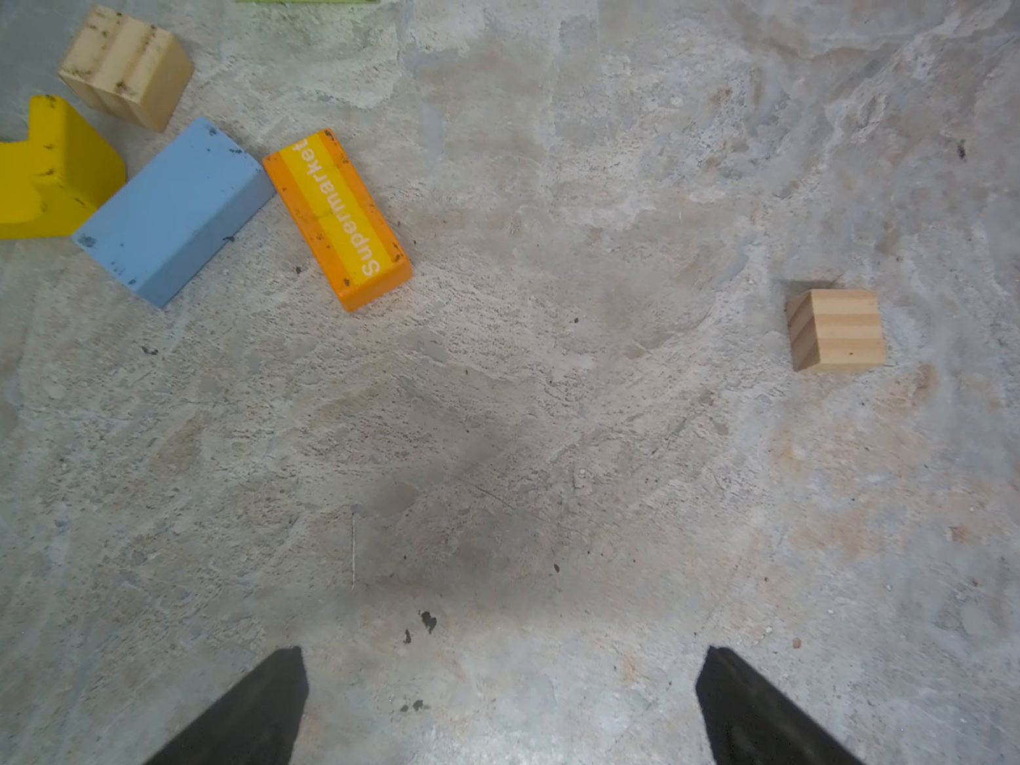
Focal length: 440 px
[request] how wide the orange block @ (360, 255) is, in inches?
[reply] 1.1 inches
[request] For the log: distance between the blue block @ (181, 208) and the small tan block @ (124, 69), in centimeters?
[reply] 5.6 centimeters
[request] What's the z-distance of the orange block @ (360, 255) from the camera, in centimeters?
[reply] 15.9 centimeters
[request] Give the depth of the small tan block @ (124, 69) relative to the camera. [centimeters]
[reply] 16.1 centimeters
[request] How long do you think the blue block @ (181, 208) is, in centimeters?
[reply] 6.0 centimeters
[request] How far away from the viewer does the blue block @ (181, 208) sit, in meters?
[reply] 0.154 meters
